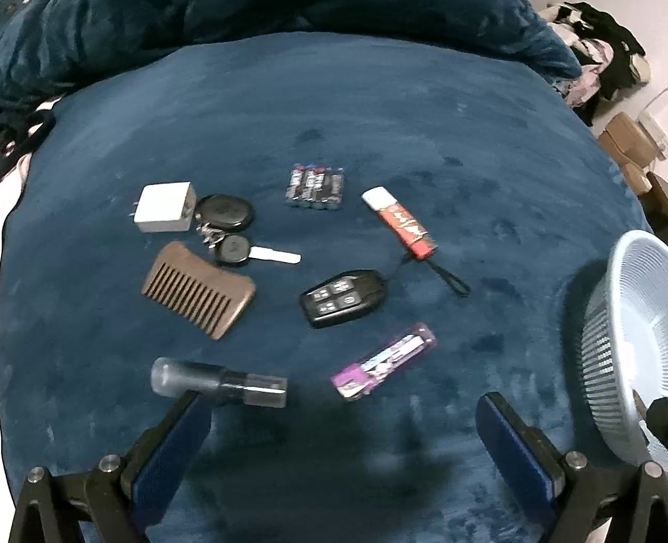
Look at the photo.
Euclidean the surface at (228,400)–the blue blanket at (399,114): 0.369m
range to the blue blanket at (399,114): 0.367m
depth to the surface at (457,151): 0.341m
sensor-to-surface at (451,360) distance: 0.219m
nearer the camera, the surface at (609,235) or the surface at (228,400): the surface at (228,400)
the surface at (150,244) camera depth: 0.250m
the surface at (395,186) camera range: 0.299m
